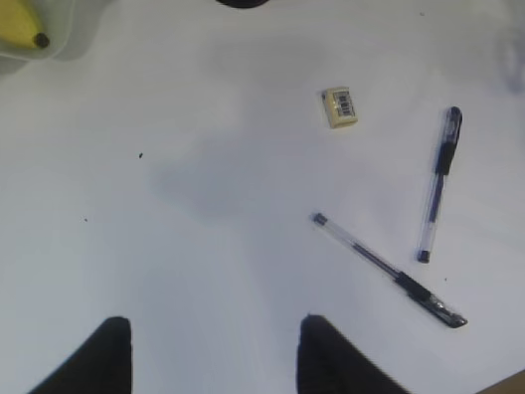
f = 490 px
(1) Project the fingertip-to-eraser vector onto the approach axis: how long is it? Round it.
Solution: 32 cm
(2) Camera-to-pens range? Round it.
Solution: 40 cm
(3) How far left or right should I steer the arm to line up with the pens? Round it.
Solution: right: 14 cm
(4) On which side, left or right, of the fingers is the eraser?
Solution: right
